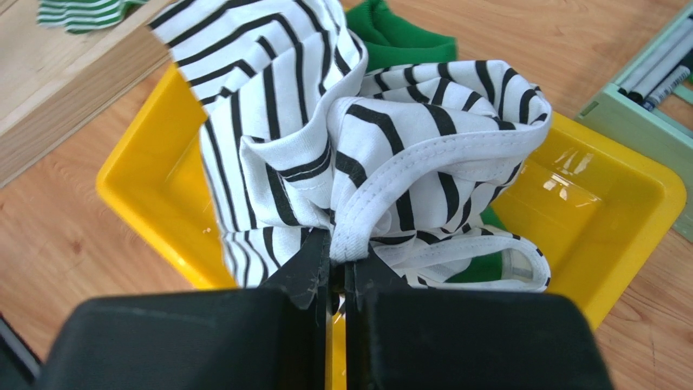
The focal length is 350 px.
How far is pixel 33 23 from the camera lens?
44.6 cm

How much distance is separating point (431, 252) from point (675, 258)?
227 millimetres

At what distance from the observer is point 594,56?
28.0 cm

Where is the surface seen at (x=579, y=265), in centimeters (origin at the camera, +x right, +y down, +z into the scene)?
(16.4, 5.0, 23.9)

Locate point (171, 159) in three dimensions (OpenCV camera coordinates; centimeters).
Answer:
(-17.1, -3.4, 34.9)

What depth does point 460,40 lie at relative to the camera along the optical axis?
31.0 cm

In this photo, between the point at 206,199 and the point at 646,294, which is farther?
the point at 206,199

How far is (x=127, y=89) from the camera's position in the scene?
15.48 inches

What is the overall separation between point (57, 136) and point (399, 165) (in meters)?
0.459

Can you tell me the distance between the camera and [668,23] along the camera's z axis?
0.822ft

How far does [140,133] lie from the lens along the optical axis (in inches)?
12.19

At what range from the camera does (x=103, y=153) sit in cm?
39.3

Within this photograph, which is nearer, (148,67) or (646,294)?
(646,294)

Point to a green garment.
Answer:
(398, 40)

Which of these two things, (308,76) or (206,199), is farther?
(206,199)

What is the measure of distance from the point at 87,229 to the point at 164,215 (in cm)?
13.8

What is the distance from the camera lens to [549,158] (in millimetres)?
256

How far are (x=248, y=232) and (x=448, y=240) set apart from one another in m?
0.085
